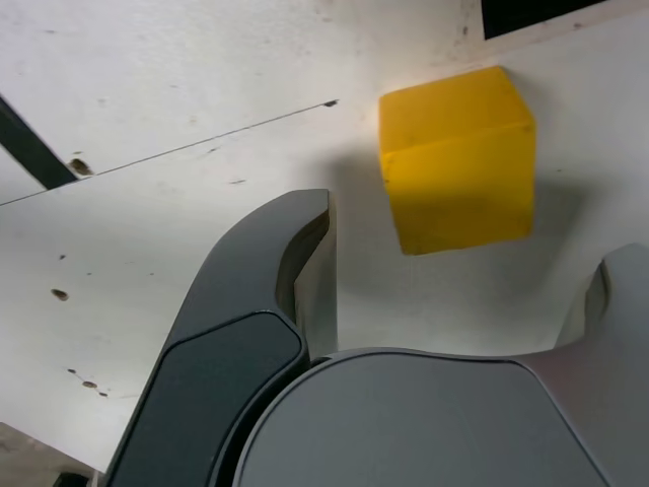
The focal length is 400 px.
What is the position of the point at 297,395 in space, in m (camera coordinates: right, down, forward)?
(-0.004, 0.023, 0.060)

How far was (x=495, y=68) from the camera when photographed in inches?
4.87

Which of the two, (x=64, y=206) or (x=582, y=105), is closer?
(x=582, y=105)

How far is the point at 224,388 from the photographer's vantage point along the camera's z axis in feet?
0.21

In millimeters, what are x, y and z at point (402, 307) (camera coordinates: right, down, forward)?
(44, 34, 213)

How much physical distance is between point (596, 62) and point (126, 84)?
157mm

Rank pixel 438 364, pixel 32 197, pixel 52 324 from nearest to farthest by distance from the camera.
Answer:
pixel 438 364 < pixel 32 197 < pixel 52 324

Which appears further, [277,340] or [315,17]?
[315,17]

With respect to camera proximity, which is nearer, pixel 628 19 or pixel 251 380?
pixel 251 380

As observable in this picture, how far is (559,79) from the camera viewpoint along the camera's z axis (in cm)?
12.7

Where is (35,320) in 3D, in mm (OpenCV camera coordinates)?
(-185, 49, 255)

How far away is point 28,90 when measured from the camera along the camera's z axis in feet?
0.48

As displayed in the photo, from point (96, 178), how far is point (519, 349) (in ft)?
0.79

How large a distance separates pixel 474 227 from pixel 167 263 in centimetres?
15.4

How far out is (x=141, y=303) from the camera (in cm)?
23.2

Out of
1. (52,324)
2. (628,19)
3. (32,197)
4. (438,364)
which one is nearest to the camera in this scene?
(438,364)

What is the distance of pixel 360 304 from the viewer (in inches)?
8.43

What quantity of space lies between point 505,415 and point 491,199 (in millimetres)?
73

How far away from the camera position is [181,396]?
6.5 centimetres

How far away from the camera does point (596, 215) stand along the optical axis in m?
0.16

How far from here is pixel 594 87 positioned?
127mm

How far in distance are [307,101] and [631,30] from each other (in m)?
0.10

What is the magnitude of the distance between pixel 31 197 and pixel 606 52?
0.766 feet
